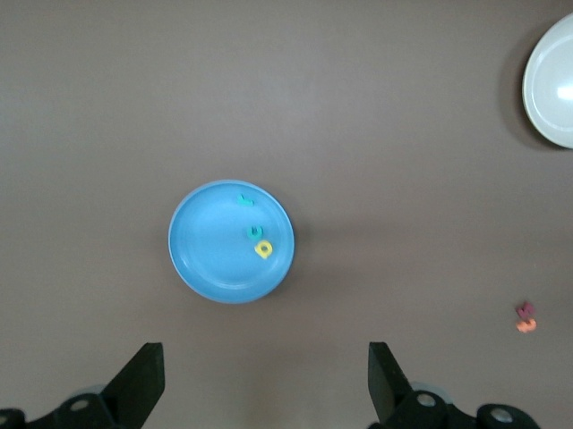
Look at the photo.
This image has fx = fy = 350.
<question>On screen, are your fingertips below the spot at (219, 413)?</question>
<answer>No.</answer>
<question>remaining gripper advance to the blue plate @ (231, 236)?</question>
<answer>15.7 inches.</answer>
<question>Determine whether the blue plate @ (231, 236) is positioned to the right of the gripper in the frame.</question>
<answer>no</answer>
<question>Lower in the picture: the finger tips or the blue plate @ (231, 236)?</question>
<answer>The finger tips.</answer>
